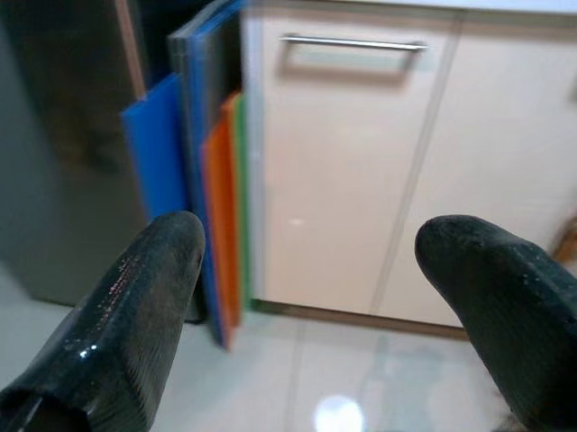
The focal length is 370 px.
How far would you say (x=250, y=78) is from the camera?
1.954 feet

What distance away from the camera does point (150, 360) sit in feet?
0.217

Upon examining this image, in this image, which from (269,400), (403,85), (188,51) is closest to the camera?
(188,51)

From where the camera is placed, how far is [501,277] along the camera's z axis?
71 mm

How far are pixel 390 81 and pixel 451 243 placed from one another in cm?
54.0

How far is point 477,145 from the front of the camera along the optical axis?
0.608m

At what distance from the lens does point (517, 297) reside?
0.067 metres

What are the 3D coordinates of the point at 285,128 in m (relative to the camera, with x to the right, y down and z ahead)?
(-0.002, -0.145, 0.636)

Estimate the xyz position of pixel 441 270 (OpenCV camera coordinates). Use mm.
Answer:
(40, 15, 93)

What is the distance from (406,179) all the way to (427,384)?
50.3 cm

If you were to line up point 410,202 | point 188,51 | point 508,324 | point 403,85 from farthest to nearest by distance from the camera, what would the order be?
point 410,202 → point 403,85 → point 188,51 → point 508,324

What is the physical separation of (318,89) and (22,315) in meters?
0.915

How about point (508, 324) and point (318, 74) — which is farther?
point (318, 74)

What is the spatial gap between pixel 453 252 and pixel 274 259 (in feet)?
2.430

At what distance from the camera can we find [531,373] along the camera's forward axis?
0.216 ft

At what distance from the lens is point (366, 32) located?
532 millimetres

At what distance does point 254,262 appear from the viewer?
834mm

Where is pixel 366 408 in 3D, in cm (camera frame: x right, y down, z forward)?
(17.6, 43.5, 79.6)

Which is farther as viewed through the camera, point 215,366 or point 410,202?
point 215,366

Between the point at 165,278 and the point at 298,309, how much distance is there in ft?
3.093

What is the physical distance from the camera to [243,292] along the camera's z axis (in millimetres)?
881

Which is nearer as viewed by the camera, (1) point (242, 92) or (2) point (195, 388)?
(1) point (242, 92)

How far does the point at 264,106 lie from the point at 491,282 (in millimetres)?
582
